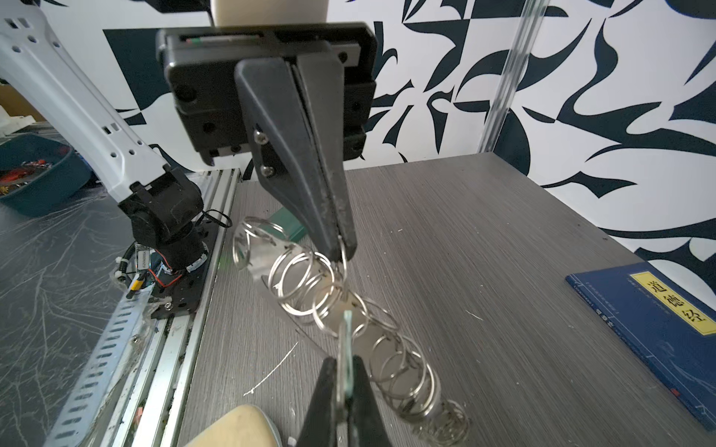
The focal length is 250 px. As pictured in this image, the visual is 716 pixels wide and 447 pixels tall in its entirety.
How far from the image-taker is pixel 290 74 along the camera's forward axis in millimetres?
102

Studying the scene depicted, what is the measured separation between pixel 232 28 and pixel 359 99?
2.69 inches

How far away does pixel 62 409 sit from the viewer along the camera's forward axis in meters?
0.28

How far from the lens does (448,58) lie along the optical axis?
2.029 feet

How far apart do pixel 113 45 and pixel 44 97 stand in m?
0.33

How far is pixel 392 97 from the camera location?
0.65 meters

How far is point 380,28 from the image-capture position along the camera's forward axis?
1.832 feet

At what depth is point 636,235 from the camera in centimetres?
45.6

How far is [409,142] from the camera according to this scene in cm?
73.3

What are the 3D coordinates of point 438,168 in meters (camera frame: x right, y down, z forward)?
(0.254, -0.143, 0.659)

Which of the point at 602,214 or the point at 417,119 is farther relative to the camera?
the point at 417,119

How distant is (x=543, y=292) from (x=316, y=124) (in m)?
0.44

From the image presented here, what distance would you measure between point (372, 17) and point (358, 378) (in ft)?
2.18

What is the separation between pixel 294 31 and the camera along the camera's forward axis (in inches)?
4.57

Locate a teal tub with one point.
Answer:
(38, 174)

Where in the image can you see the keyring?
(310,286)

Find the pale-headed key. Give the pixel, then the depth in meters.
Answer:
(346,340), 0.091 meters

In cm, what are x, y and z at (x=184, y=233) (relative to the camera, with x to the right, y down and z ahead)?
(-23.7, 1.0, 37.8)

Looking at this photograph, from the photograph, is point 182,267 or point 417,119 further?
point 417,119

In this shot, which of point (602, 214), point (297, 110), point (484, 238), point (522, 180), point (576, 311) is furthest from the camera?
point (522, 180)
